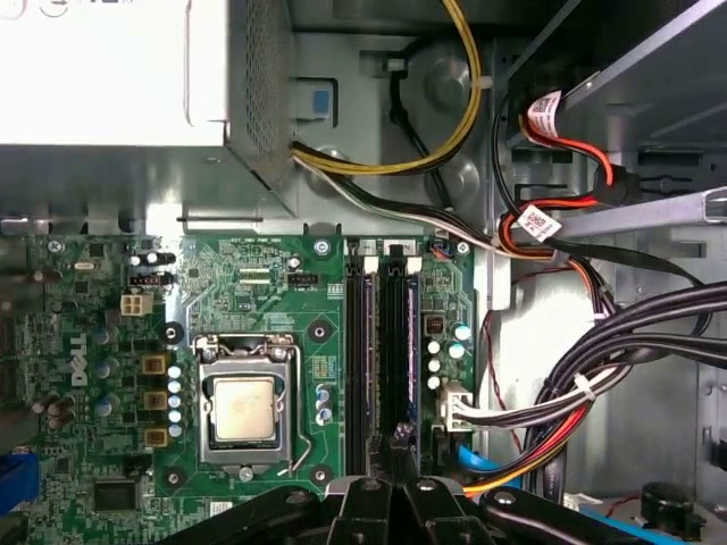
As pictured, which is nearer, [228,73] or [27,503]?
[228,73]

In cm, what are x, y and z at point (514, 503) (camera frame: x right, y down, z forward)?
(3.4, 5.1, 10.1)

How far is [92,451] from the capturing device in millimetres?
228

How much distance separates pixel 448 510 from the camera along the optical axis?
0.320ft

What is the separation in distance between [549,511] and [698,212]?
7.7 centimetres

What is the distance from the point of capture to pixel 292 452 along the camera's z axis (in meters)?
0.232

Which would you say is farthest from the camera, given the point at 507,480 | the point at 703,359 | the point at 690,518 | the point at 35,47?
the point at 690,518

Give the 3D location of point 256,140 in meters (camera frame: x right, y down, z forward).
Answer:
(-0.028, -0.036, 0.118)

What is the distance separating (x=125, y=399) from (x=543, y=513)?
0.208 m

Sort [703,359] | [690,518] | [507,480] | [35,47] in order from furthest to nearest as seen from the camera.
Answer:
[690,518] > [507,480] > [703,359] > [35,47]

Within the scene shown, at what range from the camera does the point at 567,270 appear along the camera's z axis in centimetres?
25.5

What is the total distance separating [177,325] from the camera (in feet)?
0.748

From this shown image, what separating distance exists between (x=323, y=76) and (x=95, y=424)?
0.709ft

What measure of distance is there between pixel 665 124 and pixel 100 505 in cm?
32.7

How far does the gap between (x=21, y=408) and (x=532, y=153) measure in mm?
294

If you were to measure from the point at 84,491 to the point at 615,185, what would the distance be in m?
0.282

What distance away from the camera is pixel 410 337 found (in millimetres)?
213

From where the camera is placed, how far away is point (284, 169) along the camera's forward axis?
0.604 feet

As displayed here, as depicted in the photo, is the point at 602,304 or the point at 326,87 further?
the point at 326,87

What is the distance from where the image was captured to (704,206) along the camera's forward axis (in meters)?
0.103

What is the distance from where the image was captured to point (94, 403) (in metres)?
0.227

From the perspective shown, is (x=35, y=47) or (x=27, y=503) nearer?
(x=35, y=47)

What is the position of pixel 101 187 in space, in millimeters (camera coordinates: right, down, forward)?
(-81, -28, 137)
